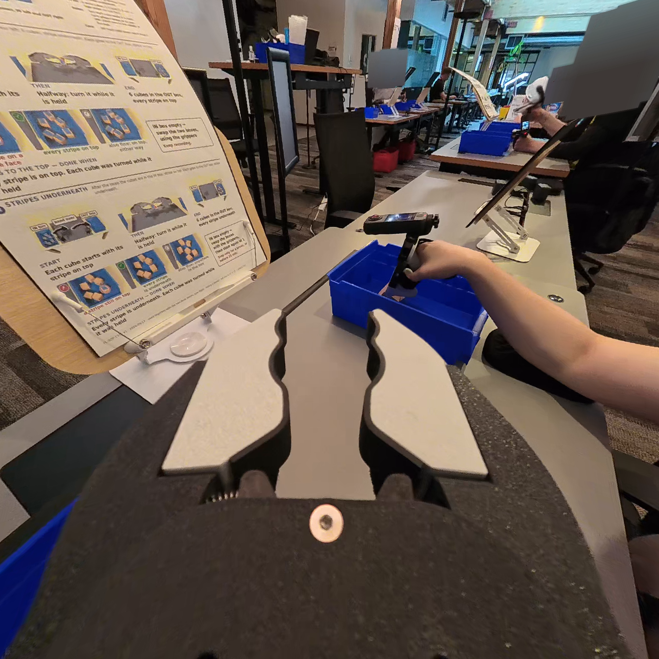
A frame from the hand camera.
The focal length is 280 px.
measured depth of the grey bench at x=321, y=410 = 43.4 centimeters.
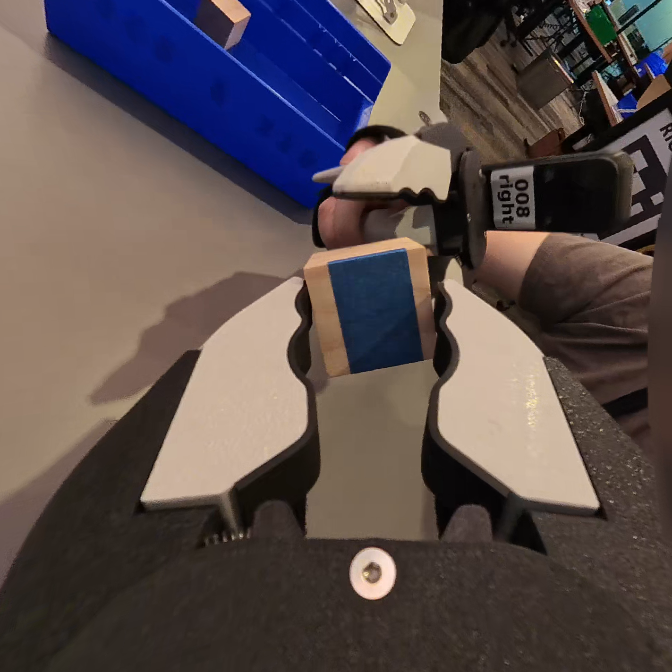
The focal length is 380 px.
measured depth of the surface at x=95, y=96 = 33.8 centimeters.
